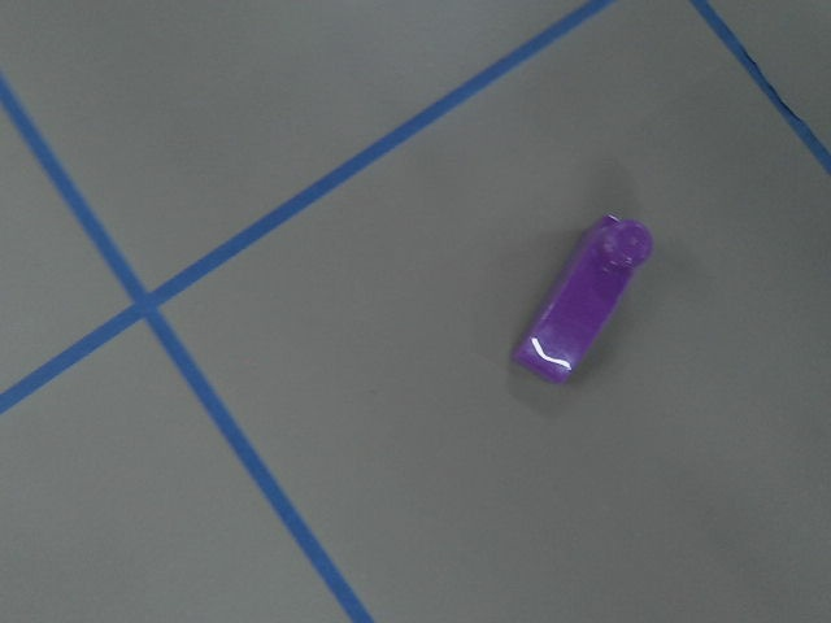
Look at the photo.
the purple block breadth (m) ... 0.04
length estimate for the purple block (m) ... 0.10
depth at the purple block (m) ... 0.34
